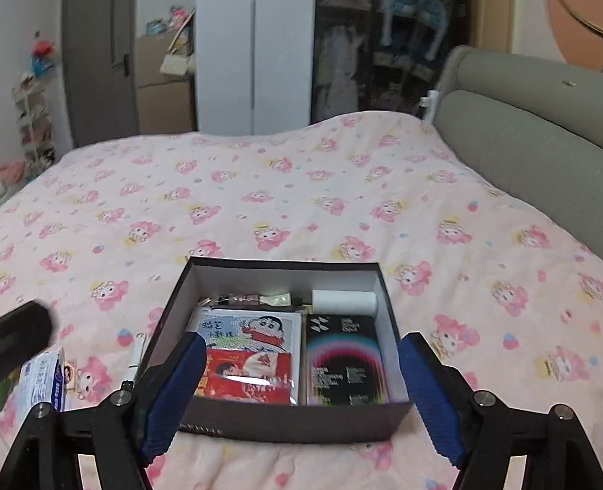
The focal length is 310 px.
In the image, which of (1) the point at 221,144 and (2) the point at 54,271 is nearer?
(2) the point at 54,271

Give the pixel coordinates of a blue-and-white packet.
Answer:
[43, 378]

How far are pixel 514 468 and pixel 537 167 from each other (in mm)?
785

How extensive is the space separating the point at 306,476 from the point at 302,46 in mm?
2079

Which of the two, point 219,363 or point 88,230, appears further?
point 88,230

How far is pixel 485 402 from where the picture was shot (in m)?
0.068

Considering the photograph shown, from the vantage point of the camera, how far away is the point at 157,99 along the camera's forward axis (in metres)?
1.865

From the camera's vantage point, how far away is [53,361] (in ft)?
1.119

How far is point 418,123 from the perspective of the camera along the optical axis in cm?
114.3

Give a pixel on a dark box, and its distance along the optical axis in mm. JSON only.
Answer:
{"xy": [286, 426], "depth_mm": 288}

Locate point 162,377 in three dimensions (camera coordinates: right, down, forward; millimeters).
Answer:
(-44, 41, 82)

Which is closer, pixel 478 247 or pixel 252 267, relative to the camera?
pixel 252 267

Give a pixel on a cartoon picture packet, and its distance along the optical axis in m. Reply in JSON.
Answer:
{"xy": [252, 329], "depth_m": 0.425}

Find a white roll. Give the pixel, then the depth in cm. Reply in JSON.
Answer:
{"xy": [343, 301], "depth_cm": 45.7}

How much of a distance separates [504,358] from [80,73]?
10.997 feet

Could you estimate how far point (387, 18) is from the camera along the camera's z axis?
5.154ft

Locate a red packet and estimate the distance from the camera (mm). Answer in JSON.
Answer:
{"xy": [247, 373], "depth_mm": 361}

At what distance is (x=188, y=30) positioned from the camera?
161.7 centimetres

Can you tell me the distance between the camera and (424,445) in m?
0.296

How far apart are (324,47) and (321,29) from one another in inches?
5.52

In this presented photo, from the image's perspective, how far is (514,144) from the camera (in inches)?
30.24

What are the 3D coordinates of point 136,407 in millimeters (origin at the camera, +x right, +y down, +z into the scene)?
(-47, 45, 69)
